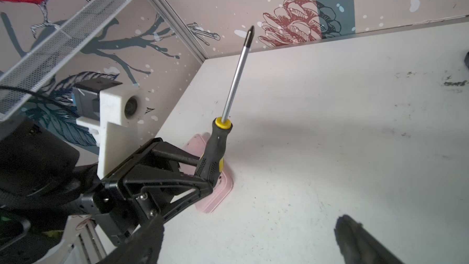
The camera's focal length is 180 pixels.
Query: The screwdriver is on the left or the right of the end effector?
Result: left
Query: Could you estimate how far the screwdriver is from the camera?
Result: around 17 centimetres
